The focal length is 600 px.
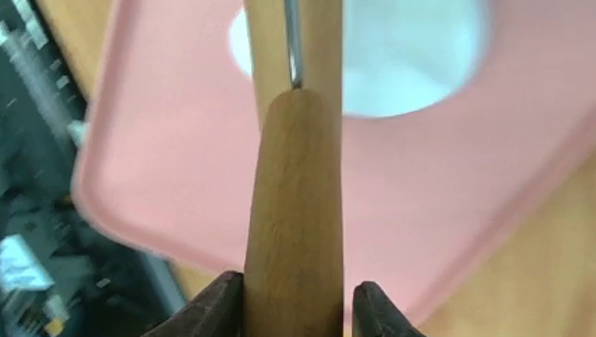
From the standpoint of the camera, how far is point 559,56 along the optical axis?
265 mm

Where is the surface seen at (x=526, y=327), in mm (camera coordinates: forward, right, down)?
(375, 149, 103)

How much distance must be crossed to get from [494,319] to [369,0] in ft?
0.737

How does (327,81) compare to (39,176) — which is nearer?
(327,81)

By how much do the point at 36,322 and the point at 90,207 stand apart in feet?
0.473

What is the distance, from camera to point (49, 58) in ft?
1.020

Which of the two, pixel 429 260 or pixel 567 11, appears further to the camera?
pixel 429 260

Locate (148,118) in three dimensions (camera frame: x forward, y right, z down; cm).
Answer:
(32.1, -7.8, -2.6)

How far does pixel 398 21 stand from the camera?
26.3 centimetres

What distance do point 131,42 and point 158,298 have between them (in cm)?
18.3

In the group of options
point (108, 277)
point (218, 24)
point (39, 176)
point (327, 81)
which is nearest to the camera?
point (327, 81)

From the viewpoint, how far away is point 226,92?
305 millimetres

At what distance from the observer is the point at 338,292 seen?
133 millimetres

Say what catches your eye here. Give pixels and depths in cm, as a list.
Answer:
- small rolling pin (295,223): 14.0 cm

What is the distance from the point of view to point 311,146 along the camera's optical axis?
6.21 inches

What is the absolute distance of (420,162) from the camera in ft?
1.021

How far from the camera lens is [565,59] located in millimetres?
265

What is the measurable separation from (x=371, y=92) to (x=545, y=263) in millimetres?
152
